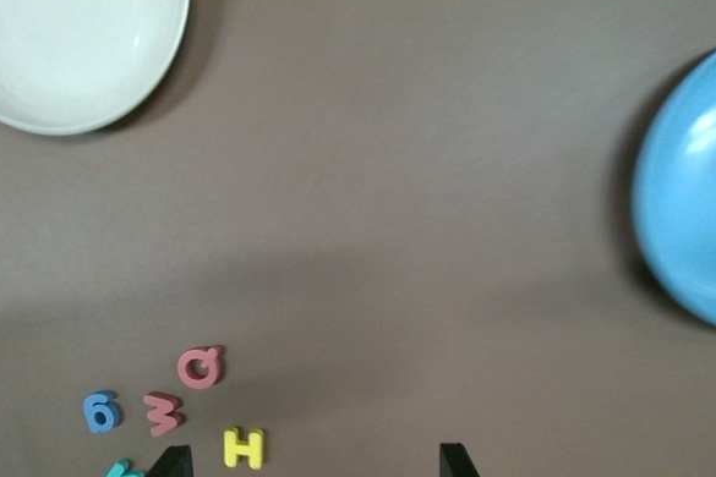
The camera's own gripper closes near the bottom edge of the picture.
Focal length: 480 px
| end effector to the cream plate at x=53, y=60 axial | 20 cm |
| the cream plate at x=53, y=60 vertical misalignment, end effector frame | 20 cm up |
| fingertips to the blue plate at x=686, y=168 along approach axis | 16 cm |
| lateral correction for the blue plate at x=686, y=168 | Right |
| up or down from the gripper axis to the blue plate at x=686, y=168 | Up |
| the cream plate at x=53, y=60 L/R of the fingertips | Left |
